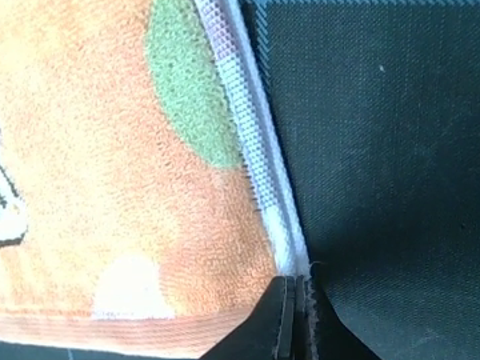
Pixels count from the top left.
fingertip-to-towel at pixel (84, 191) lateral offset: Left by 6.9 centimetres.
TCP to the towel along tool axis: 3.6 centimetres.
